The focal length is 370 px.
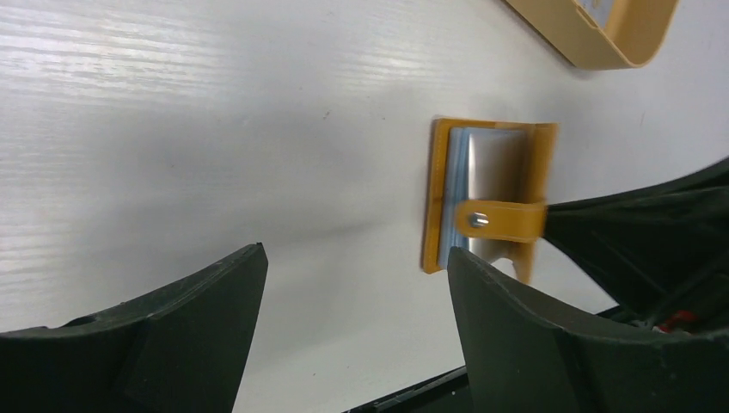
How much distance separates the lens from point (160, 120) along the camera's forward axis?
0.160 metres

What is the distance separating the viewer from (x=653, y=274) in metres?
0.199

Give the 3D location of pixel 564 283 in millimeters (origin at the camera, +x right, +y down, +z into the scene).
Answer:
(189, 70, 359)

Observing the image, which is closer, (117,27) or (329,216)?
(117,27)

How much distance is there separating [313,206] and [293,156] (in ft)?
0.099

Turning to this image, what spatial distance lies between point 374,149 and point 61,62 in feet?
0.474

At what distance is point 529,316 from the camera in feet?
0.254

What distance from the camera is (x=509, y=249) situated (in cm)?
25.9

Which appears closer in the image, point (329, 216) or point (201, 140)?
point (201, 140)

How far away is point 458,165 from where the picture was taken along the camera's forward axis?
23.8 cm

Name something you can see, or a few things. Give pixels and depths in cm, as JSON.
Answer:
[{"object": "credit cards", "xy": [497, 172], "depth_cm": 24.8}]

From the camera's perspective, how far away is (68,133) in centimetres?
14.5

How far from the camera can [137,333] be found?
2.70 inches

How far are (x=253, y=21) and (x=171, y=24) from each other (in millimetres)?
35

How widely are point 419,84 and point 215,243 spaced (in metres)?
0.147

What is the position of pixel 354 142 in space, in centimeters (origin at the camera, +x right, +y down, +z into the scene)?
(-0.9, -3.9, 21.1)

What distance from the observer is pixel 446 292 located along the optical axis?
0.276 meters

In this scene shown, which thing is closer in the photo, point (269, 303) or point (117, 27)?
point (117, 27)
